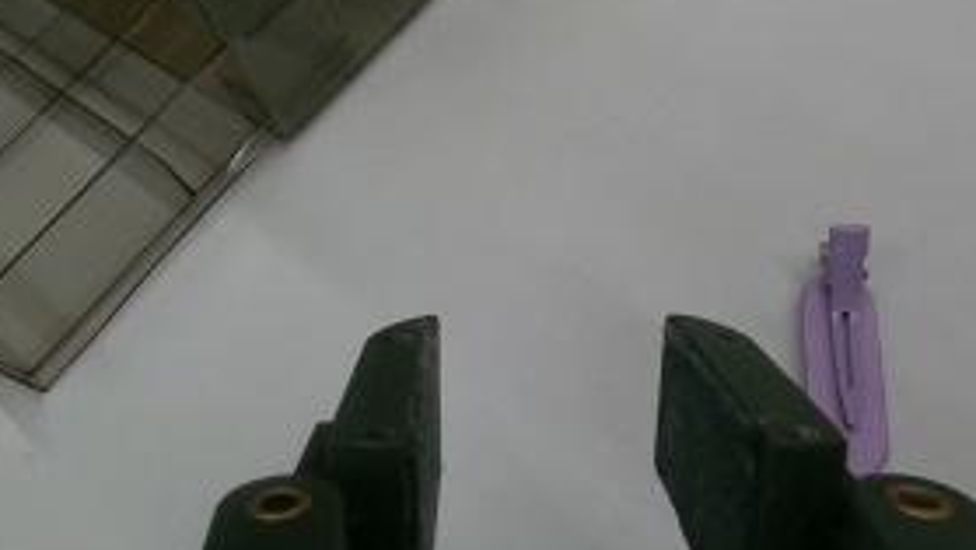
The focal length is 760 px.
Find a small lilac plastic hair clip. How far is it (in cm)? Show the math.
Pixel: (841, 331)
Edge pixels: (806, 354), (879, 347)
Span in pixels = √((879 − 806)² + (354 − 347)²) = 73 px
Actual span ≈ 1.5 cm
Distance from the camera = focal length × actual span ÷ span in pixels = 760 × 1.5 ÷ 73 = 15.6 cm
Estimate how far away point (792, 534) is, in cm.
7.6
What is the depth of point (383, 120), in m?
0.21
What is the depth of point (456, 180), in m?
0.20
